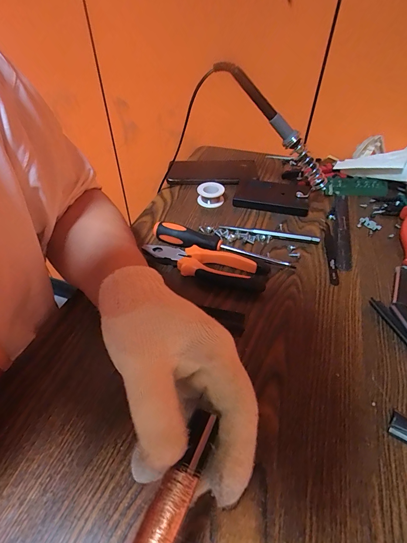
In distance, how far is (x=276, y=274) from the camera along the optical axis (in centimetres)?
36.8

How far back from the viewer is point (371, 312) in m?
0.320

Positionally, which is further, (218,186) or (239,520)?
(218,186)

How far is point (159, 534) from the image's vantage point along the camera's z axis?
142 millimetres

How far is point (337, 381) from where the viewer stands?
271mm

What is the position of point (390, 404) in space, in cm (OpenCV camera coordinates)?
(16.1, 11.5, 25.6)

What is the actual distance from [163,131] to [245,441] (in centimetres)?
63.4

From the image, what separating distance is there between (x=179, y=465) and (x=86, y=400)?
13.7 centimetres

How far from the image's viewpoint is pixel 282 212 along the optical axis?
0.455 metres

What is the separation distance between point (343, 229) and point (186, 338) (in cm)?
32.8

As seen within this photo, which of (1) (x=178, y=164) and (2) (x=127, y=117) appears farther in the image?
(2) (x=127, y=117)

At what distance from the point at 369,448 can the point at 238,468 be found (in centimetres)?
13.7

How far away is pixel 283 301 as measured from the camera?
339 mm

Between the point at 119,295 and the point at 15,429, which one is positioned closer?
the point at 119,295

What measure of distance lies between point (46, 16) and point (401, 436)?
2.962 ft

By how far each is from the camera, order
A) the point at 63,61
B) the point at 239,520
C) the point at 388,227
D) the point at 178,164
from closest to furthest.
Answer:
1. the point at 239,520
2. the point at 388,227
3. the point at 178,164
4. the point at 63,61

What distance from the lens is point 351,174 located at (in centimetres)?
49.1

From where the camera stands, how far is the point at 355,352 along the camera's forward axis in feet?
0.948

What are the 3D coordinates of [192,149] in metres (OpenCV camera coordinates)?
(-0.024, -0.271, 0.658)

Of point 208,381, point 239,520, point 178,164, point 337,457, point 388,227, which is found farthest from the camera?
point 178,164

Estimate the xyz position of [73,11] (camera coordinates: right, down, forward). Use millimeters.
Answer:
(-255, -510, 583)

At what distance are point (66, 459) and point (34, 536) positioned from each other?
0.149ft

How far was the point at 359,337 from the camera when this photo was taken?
300 millimetres
